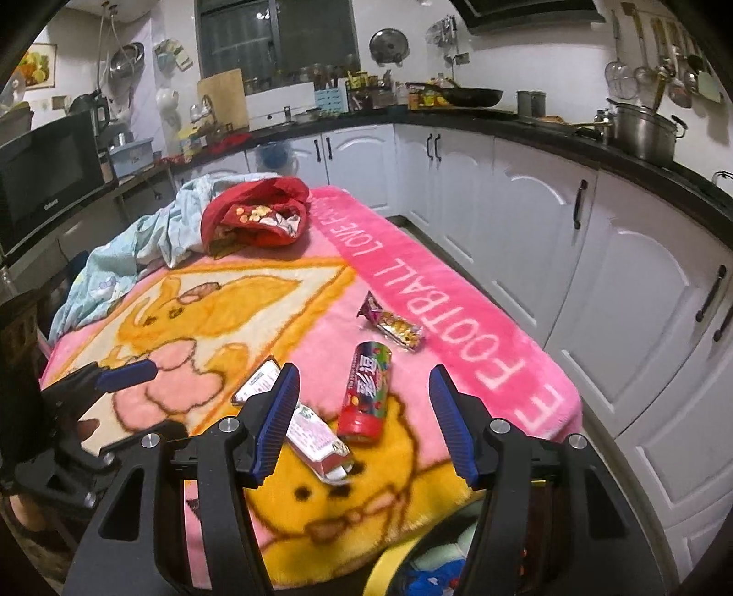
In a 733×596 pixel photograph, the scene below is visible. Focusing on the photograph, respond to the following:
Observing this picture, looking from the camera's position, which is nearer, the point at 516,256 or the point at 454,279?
the point at 454,279

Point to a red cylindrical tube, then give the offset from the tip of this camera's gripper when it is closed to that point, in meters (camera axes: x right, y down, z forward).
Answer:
[367, 394], offset (0.001, 0.037, 0.081)

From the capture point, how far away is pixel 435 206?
1.270 meters

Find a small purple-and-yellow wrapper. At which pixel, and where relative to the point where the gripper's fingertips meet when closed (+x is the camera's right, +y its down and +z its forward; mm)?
[390,323], offset (26, -12, 163)

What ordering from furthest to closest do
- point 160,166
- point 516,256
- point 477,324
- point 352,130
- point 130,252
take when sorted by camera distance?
point 352,130 > point 160,166 > point 516,256 > point 130,252 > point 477,324

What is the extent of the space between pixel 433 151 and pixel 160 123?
1.615m

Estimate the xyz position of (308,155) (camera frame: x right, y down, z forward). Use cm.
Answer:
(-29.9, -77.7, 134.2)

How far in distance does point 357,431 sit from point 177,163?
60.99 inches

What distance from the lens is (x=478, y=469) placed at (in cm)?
6.3

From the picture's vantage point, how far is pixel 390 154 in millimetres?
1446

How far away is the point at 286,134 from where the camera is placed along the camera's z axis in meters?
1.249

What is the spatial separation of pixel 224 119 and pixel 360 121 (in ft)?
3.159

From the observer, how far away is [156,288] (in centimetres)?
43.6

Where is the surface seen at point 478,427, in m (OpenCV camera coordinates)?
(0.037, 0.041, 0.079)

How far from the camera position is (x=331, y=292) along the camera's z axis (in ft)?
1.186

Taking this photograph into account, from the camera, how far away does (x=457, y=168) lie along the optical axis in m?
0.980

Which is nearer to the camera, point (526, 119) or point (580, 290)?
point (580, 290)

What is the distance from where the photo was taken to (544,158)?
1.832ft

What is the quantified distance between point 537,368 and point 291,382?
23.6 cm
